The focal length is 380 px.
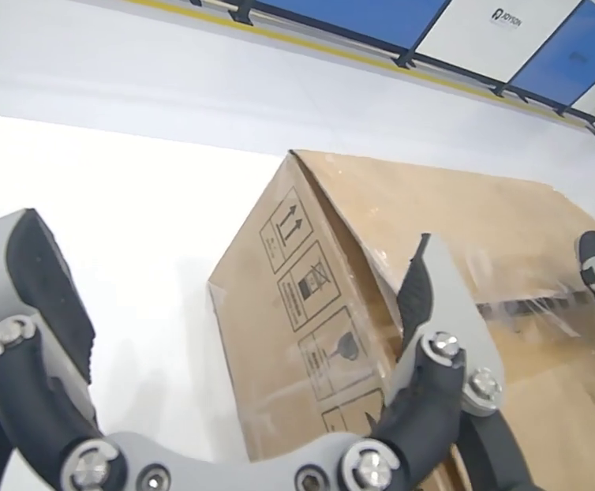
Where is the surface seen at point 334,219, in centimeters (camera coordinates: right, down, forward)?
(1.9, -1.3, 19.9)

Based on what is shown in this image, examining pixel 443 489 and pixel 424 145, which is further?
pixel 424 145

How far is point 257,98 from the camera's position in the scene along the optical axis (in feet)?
5.837

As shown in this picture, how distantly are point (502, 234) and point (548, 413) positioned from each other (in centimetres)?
11.5

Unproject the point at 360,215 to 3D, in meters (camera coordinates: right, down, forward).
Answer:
(0.032, -0.016, 0.202)

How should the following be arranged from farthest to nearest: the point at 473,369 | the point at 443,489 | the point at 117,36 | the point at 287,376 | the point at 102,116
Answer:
the point at 117,36 > the point at 102,116 > the point at 287,376 > the point at 443,489 > the point at 473,369

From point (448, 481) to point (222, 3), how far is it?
2.643 metres

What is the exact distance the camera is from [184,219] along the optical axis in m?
0.363

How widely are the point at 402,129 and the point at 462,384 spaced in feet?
7.848

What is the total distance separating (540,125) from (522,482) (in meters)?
4.473

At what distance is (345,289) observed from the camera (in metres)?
0.182

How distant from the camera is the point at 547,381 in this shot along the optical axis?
205 mm

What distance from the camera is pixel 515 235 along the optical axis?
0.275m

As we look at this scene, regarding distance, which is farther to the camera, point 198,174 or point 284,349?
point 198,174

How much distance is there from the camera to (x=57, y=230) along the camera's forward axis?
0.287 meters

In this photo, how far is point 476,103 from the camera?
329.0cm

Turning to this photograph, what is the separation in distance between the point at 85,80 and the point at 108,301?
1.383 m

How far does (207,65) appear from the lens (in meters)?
1.745

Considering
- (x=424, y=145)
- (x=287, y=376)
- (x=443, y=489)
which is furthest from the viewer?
(x=424, y=145)

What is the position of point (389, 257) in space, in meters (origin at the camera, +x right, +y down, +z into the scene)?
(0.043, 0.006, 0.188)

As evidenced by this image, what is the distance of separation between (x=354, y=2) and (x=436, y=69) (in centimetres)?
121.0

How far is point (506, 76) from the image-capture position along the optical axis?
149.24 inches

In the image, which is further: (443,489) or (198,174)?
(198,174)
